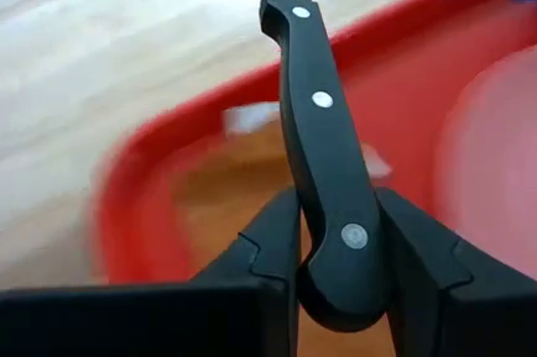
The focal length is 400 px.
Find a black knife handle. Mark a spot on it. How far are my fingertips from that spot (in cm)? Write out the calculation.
Where the fingertips would meet: pixel (347, 209), depth ≈ 11.0 cm
Black knife handle: pixel (344, 278), depth ≈ 8.1 cm
Forward = object depth - fingertip depth = 8.1 - 11.0 = -2.9 cm
Right of the fingertips ≈ -0.3 cm
Down from the fingertips ≈ 0.9 cm
Total distance = sqrt(forward^2 + right^2 + down^2) = sqrt((-2.9)^2 + (-0.3)^2 + 0.9^2) = 3.1 cm
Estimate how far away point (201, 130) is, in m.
0.286
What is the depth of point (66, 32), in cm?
35.8
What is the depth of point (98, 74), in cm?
33.2
